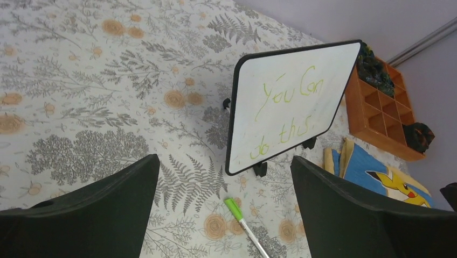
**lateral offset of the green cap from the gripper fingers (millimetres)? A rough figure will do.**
4 millimeters to the right

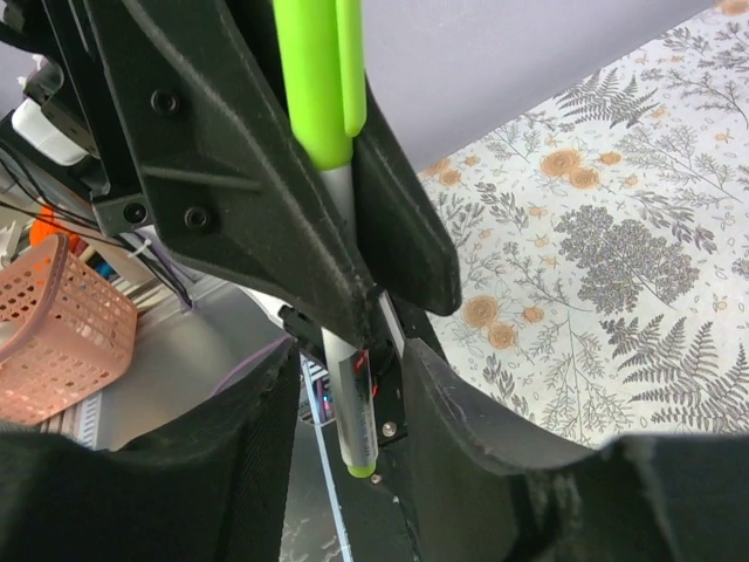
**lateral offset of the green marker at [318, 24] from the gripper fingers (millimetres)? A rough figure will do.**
5 millimeters to the left

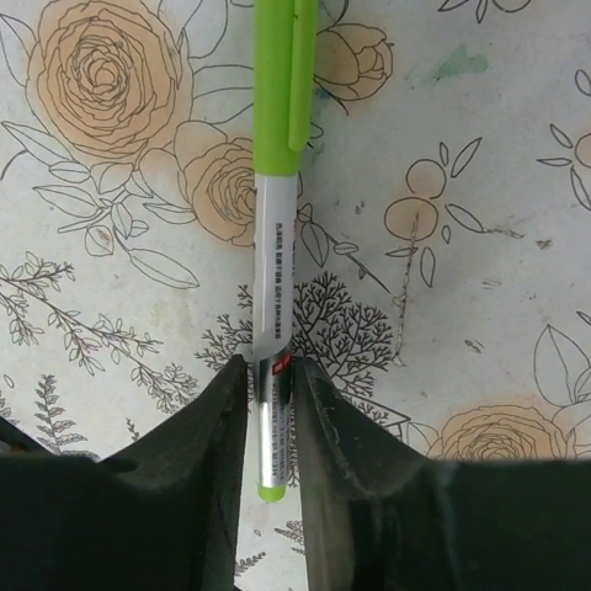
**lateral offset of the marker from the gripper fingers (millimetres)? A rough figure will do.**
3 millimeters to the right

